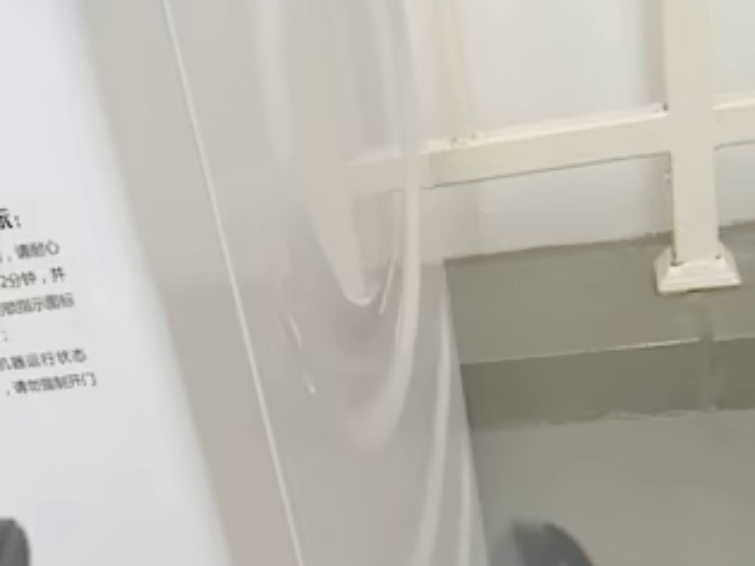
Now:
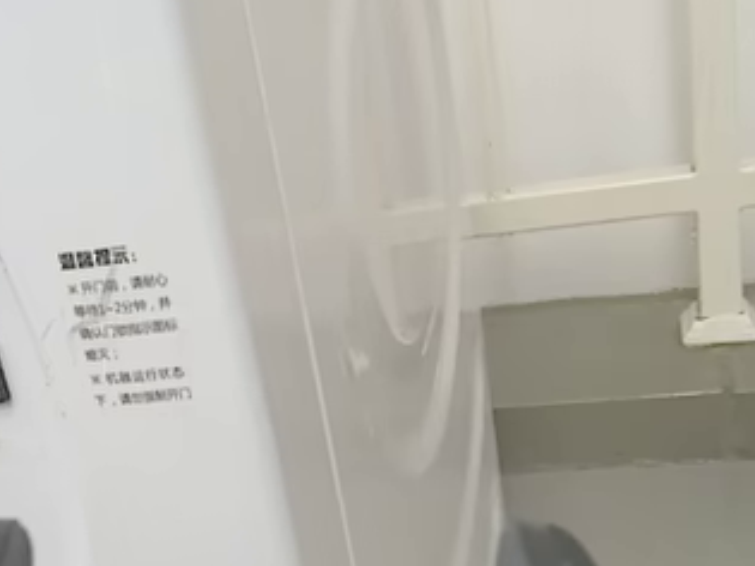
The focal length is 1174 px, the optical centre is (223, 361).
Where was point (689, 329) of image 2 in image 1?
[664, 276]
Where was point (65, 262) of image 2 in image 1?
out of view
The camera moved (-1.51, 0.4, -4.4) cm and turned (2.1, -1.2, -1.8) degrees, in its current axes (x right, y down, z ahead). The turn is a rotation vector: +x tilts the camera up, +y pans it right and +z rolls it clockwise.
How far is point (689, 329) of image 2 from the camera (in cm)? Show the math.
Match in image 1: (664, 276)
Lens distortion: small
With the camera's turn undone = (664, 276) rotated by (-2.1, 1.2, 1.8) degrees = (693, 333)
Shift in x = 693 - 689 = 4 px, too small to triangulate
Depth ≈ 104.4 cm
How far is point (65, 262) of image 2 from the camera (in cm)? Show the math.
Match in image 1: out of view, so can't triangulate
Depth ≈ 30.6 cm
